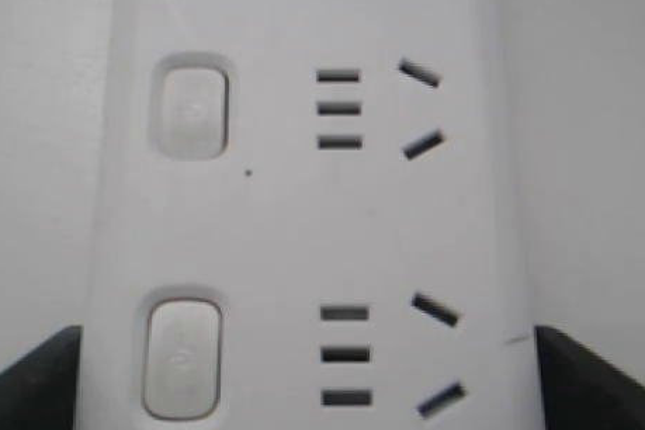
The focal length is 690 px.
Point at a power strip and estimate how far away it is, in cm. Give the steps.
Position in the image: (309, 337)
Opposite edges: (93, 251), (522, 251)
Size in pixels = 522 - 93 = 429 px
Actual size ≈ 7.2 cm
Depth = focal length * actual size / size in pixels = 690 * 7.2 / 429 = 11.6 cm
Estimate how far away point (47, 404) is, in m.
0.098
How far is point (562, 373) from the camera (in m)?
0.105
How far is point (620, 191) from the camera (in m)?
0.147
